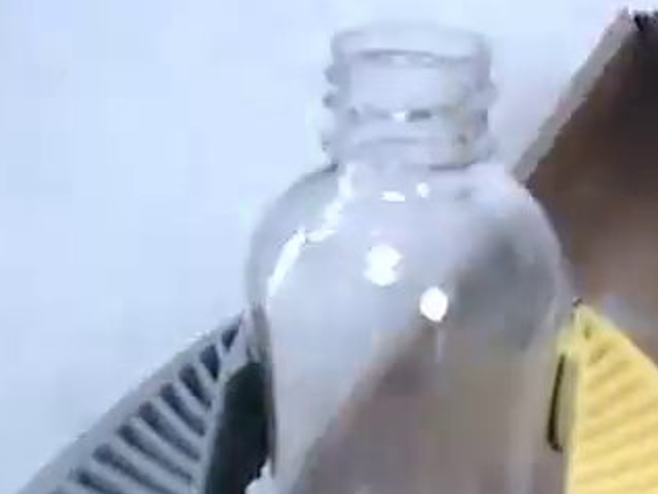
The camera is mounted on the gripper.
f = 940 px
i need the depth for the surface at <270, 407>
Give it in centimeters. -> 12.0
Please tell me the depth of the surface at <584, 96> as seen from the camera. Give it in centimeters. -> 22.4
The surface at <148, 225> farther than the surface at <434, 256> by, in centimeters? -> 18.7
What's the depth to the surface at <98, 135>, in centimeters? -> 30.8
